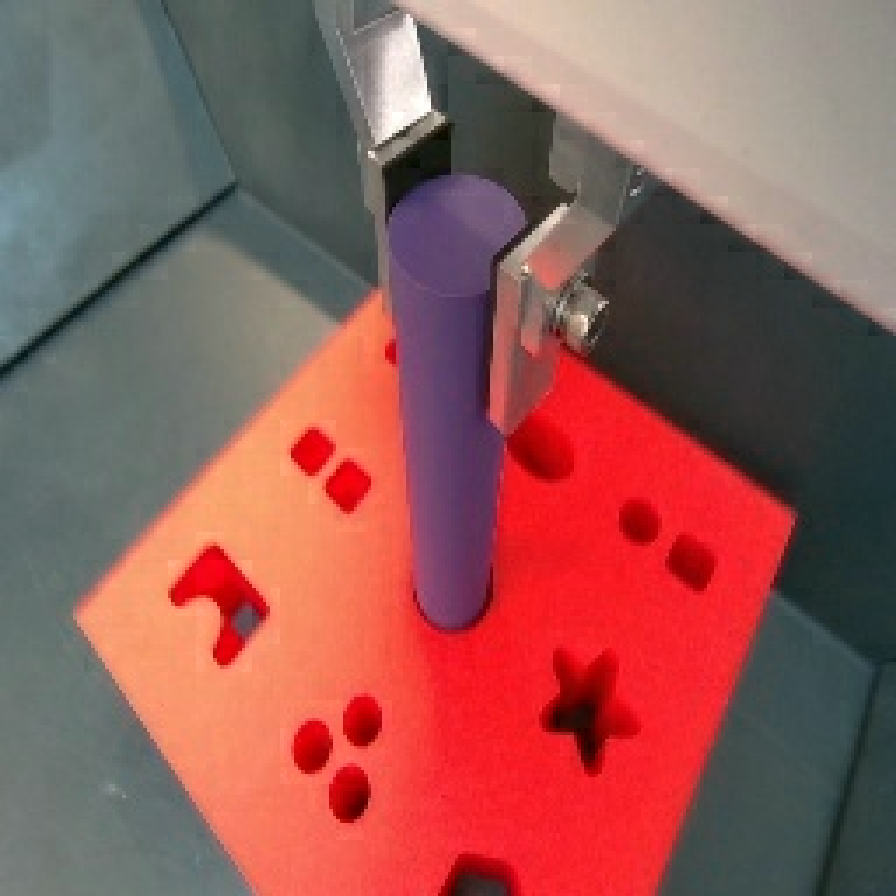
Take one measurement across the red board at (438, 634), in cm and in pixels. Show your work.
Real size ≈ 24.7 cm
Edge pixels: (154, 528), (711, 737)
Size in pixels = √((711 − 154)² + (737 − 528)²) = 595 px
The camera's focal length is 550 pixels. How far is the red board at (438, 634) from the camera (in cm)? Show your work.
Depth = focal length × real size ÷ size in pixels = 550 × 24.7 ÷ 595 = 22.8 cm
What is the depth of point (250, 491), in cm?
26.1
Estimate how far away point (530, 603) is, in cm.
23.2
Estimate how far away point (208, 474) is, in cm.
26.6
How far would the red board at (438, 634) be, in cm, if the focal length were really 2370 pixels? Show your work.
Depth = focal length × real size ÷ size in pixels = 2370 × 24.7 ÷ 595 = 98.4 cm
